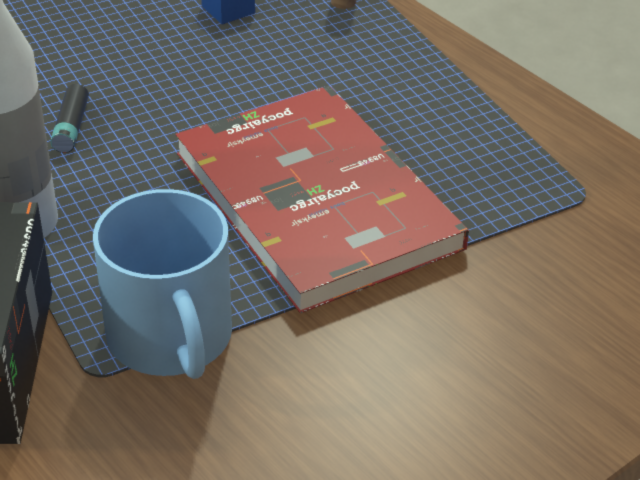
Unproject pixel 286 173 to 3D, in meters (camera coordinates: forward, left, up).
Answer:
(0.985, 0.024, 0.048)

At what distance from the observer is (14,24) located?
864mm

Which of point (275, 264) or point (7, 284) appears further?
point (275, 264)

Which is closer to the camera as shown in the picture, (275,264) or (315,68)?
(275,264)

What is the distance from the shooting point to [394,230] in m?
0.940

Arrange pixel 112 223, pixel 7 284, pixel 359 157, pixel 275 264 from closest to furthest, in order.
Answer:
pixel 7 284
pixel 112 223
pixel 275 264
pixel 359 157

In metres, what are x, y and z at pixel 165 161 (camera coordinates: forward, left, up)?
(1.024, 0.116, 0.059)

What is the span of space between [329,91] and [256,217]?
16.0 centimetres

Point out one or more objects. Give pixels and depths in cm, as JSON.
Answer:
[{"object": "mug", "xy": [168, 301], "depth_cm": 81.8}, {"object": "battery", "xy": [69, 118], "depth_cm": 103.2}]

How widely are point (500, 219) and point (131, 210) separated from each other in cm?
27.5

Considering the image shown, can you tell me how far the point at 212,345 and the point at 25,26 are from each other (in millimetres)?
427

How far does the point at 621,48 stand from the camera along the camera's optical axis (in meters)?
2.739

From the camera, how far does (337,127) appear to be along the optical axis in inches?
40.41

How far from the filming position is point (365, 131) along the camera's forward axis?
102.3 centimetres

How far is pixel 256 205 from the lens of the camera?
958 millimetres

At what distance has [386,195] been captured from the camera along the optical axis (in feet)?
3.175

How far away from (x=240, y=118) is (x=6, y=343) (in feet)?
1.053

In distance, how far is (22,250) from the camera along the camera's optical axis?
2.716 feet
